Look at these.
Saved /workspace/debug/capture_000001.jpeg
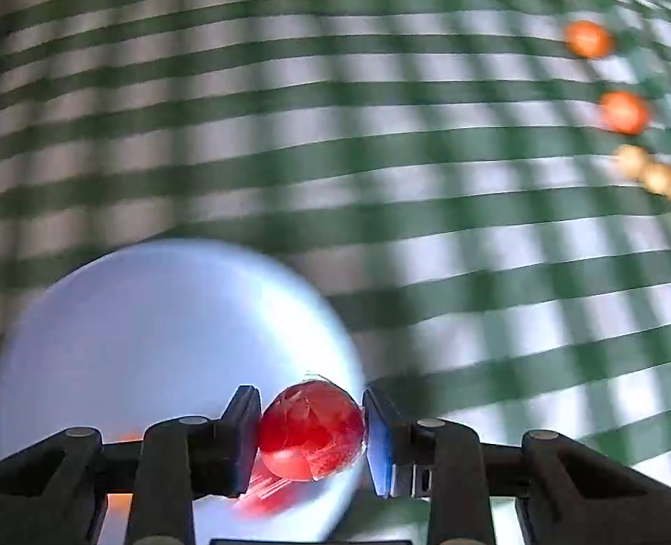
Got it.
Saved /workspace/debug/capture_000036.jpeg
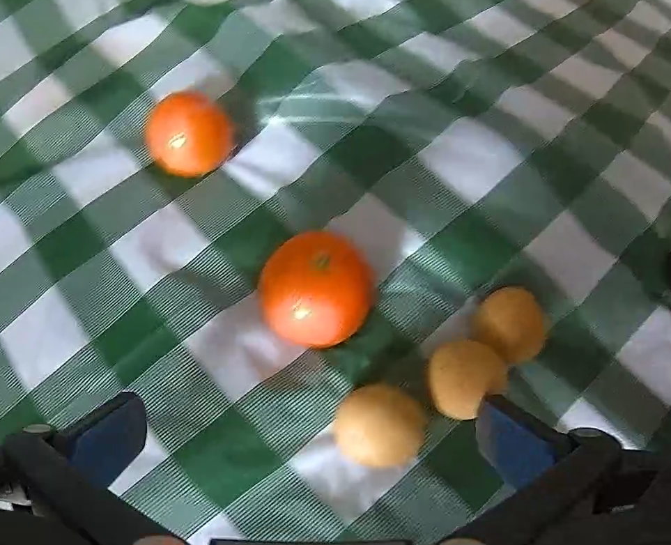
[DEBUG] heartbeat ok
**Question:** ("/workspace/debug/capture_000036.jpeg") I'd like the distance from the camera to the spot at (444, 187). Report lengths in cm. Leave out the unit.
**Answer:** 19.4

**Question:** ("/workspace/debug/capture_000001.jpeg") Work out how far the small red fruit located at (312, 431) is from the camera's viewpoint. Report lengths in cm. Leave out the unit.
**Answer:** 12.9

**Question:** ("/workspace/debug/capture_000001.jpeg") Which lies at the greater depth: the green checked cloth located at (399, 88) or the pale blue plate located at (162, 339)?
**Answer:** green checked cloth

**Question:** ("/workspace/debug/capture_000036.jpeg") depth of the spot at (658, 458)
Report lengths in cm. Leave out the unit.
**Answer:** 8.4

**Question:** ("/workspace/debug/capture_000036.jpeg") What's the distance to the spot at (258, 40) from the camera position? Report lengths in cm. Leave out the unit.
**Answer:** 22.2

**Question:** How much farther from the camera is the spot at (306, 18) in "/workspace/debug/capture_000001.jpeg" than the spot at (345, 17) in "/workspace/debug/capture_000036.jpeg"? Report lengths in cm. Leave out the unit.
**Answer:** 16.7

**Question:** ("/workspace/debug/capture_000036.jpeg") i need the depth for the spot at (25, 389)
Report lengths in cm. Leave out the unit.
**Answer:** 16.6

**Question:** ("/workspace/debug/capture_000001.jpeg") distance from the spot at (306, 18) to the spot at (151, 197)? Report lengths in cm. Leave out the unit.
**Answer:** 21.4

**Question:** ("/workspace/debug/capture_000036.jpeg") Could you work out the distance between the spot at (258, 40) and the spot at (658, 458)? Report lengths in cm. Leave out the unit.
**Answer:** 22.3

